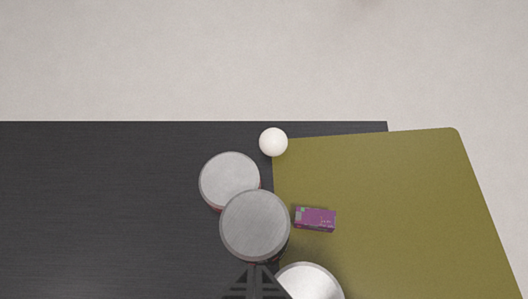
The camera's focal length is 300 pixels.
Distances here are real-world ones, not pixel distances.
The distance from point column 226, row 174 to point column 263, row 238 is 136 mm.
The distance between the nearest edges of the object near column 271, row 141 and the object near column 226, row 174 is 23 mm.
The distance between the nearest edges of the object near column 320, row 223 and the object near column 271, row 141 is 82 mm.
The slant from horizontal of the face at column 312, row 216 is 0°.
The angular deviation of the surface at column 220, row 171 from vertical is 90°.
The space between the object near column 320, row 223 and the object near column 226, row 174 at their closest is 56 mm.
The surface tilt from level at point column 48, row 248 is 0°.
